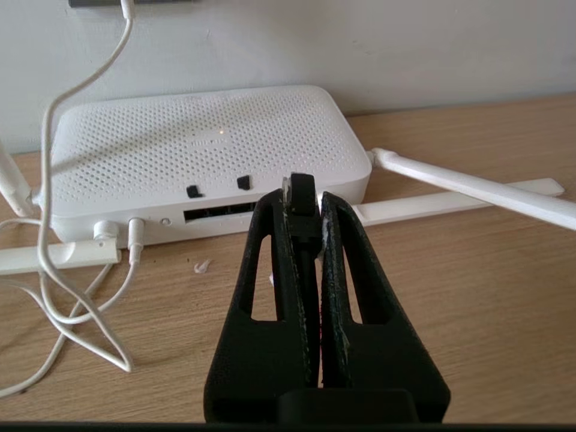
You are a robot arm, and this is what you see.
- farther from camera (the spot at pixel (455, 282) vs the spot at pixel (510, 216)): The spot at pixel (510, 216).
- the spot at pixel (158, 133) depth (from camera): 26 cm.
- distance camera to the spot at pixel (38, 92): 26 cm.
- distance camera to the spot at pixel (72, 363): 18 cm.
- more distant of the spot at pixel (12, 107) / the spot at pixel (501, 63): The spot at pixel (501, 63).
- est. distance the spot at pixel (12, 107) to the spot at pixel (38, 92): 2 cm.
